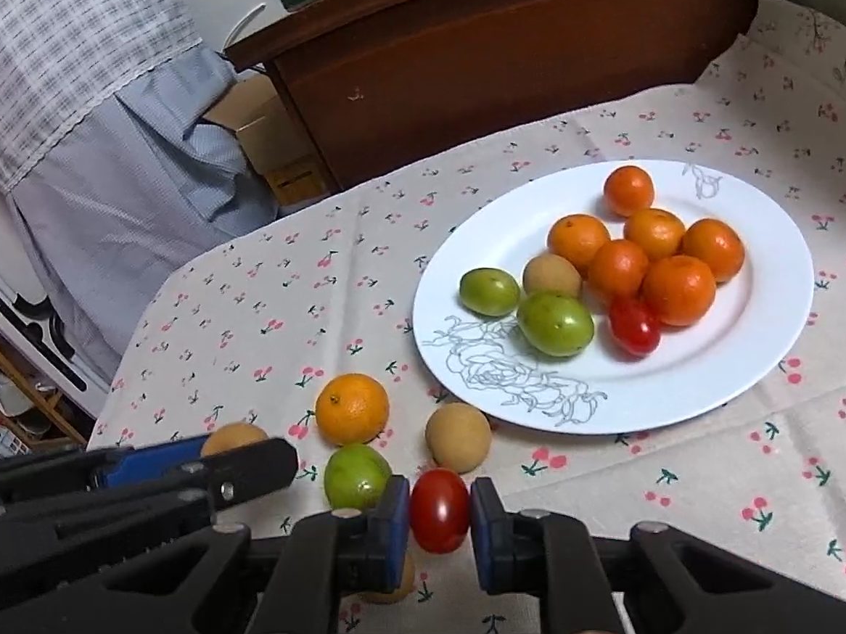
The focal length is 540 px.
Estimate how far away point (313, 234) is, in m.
0.420
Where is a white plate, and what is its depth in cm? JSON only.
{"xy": [598, 389], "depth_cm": 21.1}
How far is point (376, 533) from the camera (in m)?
0.101
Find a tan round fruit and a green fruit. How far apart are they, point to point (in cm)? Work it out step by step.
Tan round fruit: pixel (457, 432), depth ≈ 21.0 cm
Green fruit: pixel (553, 321), depth ≈ 22.5 cm
Difference across the image ≈ 6.1 cm
Depth difference = 22.5 − 21.0 = 1.5 cm
Total distance = √(difference across the image² + depth difference²) = √(6.1² + 1.5²) = 6.3 cm
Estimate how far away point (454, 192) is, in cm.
38.4
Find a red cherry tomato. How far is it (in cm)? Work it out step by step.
Position in the image: (441, 495)
Edges: (439, 468), (439, 553)
Size in pixels = 553 − 468 = 85 px
Real size ≈ 2.3 cm
Distance from the camera = focal length × real size / size in pixels = 540 × 2.3 / 85 = 14.6 cm
